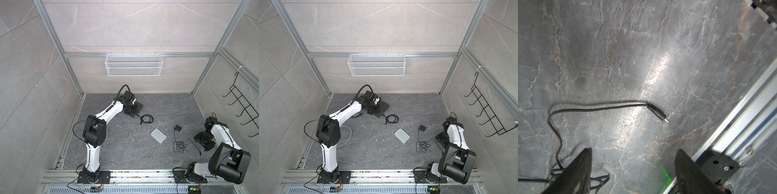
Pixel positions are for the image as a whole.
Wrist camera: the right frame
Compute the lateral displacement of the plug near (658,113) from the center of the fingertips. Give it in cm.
3.1 cm to the right or so.

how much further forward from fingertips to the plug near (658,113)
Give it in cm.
5.9 cm along the approach axis.

